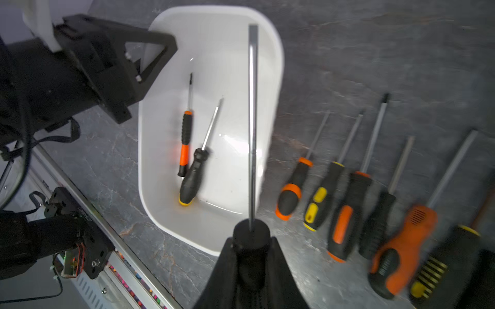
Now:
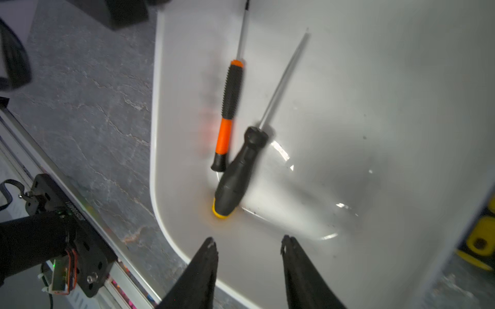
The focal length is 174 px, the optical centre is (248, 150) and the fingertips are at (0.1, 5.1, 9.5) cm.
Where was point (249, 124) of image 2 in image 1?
[196, 147]
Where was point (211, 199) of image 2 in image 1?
[178, 194]
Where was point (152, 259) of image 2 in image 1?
[140, 246]
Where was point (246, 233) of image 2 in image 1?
[199, 213]
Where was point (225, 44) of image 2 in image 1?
[180, 101]
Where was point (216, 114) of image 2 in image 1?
[178, 142]
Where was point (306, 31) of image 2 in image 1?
[222, 97]
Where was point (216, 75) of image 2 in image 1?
[177, 119]
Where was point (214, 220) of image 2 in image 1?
[180, 207]
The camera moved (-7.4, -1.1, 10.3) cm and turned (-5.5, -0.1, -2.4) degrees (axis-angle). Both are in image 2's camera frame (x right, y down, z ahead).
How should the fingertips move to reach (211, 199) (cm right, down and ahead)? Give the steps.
In image 1: (178, 194)
Lens distortion: small
Without the rotation = (178, 194) rotated by (5.5, 0.1, 2.4) degrees = (178, 174)
Parallax in x = 178 - 211 = -33 px
Pixels from centre = 178 - 248 = -70 px
Depth = (focal length · move right - pixels from centre · move ahead) / parallax = (174 · (-7.4) - (-70) · 10.3) / (-33) = (-1287.6 - (-721)) / (-33) = -566.6 / (-33) = 17.2 cm
Right of the camera ≈ -3.6 cm
Down from the camera ≈ 4.5 cm
Offset = (right, down, depth) - fingertips = (-3.6, 4.5, 17.2) - (0.1, 5.1, 9.5) = (-3.7, -0.6, 7.7) cm
Would closing now pinch that exact spot? no
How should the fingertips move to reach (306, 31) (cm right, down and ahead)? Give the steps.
In image 1: (222, 97)
Lens distortion: small
Without the rotation = (222, 97) rotated by (5.5, 0.1, 2.4) degrees = (224, 77)
Parallax in x = 224 - 306 = -82 px
Pixels from centre = 224 - 248 = -24 px
Depth = (focal length · move right - pixels from centre · move ahead) / parallax = (174 · (-7.4) - (-24) · 10.3) / (-82) = (-1287.6 - (-247.2)) / (-82) = -1040.4 / (-82) = 12.7 cm
Right of the camera ≈ 4.3 cm
Down from the camera ≈ -8.1 cm
Offset = (right, down, depth) - fingertips = (4.3, -8.1, 12.7) - (0.1, 5.1, 9.5) = (4.2, -13.2, 3.2) cm
Would closing now pinch that exact spot? no
